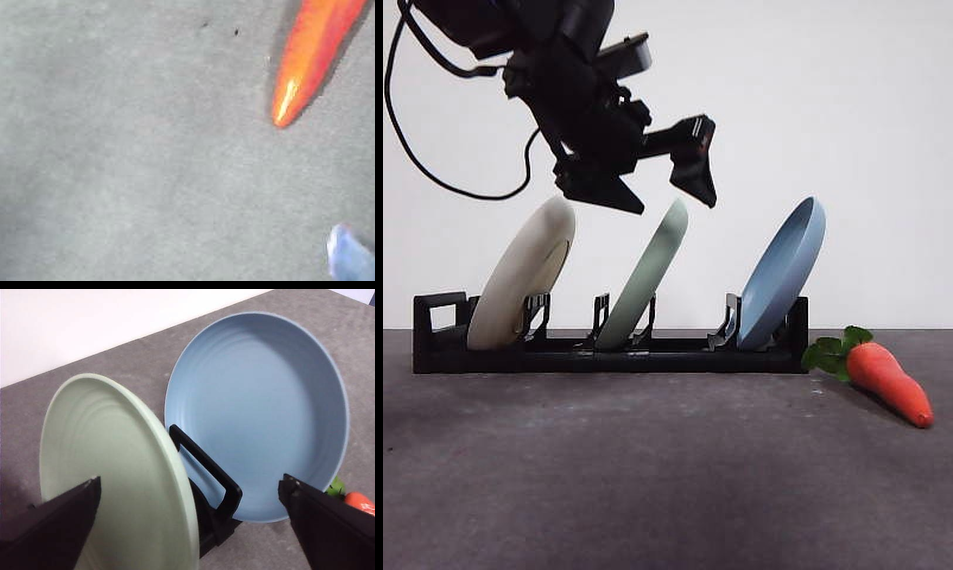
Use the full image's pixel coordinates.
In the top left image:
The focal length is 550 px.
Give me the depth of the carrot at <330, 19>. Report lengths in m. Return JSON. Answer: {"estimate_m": 0.351}
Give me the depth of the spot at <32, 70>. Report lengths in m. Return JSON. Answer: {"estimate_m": 0.415}
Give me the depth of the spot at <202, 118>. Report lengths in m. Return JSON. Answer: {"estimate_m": 0.372}
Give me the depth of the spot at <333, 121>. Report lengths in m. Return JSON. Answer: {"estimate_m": 0.354}
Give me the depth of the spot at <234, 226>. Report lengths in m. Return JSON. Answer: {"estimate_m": 0.340}
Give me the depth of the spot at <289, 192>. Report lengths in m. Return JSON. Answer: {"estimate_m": 0.342}
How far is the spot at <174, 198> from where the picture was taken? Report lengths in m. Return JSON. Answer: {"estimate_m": 0.355}
